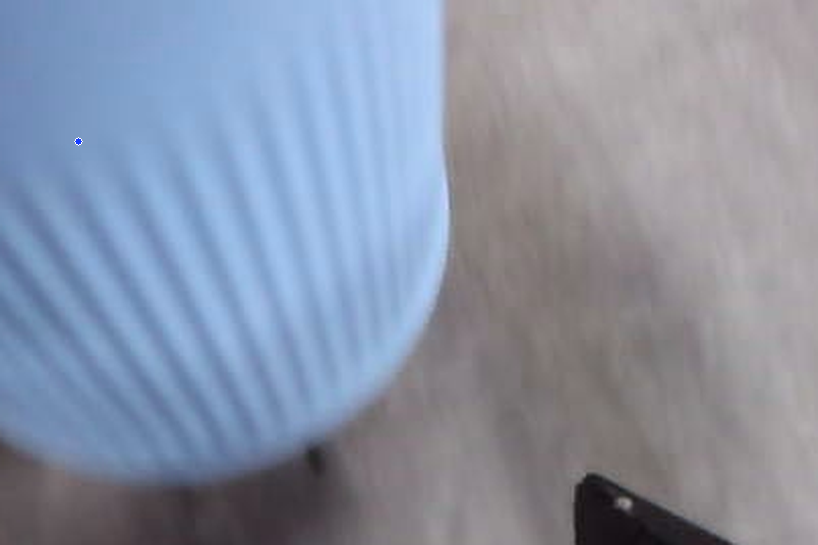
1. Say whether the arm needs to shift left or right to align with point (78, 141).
left
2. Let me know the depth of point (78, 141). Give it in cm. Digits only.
7.0
